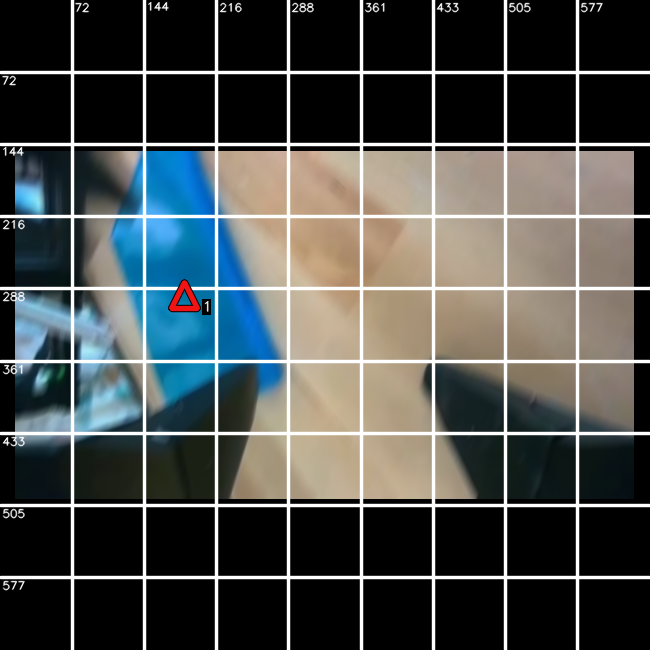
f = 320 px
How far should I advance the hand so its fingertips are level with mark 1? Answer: about 7.4 cm
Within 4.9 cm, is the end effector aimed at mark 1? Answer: nope
